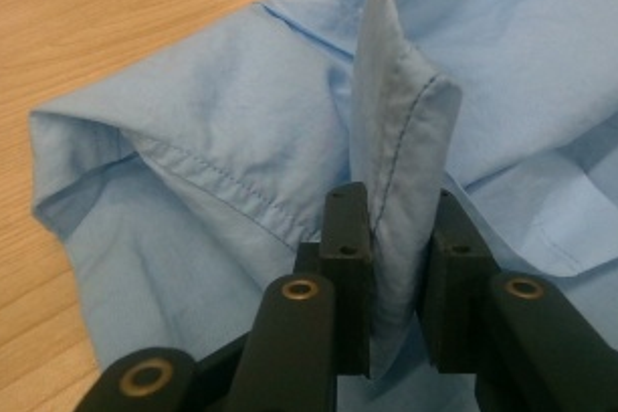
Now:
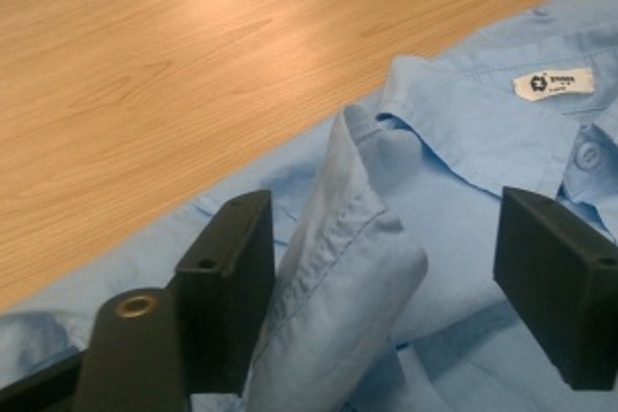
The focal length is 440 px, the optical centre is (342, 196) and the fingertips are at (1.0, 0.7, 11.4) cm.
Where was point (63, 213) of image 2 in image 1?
[110, 58]
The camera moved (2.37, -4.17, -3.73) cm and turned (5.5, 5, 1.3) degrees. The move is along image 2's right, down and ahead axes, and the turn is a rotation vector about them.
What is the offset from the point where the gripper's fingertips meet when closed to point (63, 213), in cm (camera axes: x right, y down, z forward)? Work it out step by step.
Same point in image 1: (110, 58)
Lens distortion: small
With the camera's turn undone = (110, 58) rotated by (-5.5, -5, -1.3) degrees = (62, 103)
Shift in y = 103 - 213 = -110 px
Pixels from centre = 103 - 196 = -93 px
Depth = (focal length × move down - pixels from centre × move ahead) / shift = (440 × (-4.17) - (-93) × (-3.73)) / (-110) = (-1834.8 - 346.89) / (-110) = -2181.69 / (-110) = 19.8 cm
Right of the camera = (x - centre x) × depth / focal length = (63 - 342) × 19.8 / 440 = -12.6 cm
Down from the camera = (y - centre y) × depth / focal length = (213 - 196) × 19.8 / 440 = 0.8 cm
From the fingertips = (right, down, depth) - fingertips = (-12.6, 0.8, 19.8) - (1.0, 0.7, 11.4) = (-13.6, 0.1, 8.4) cm
Between the fingers? no
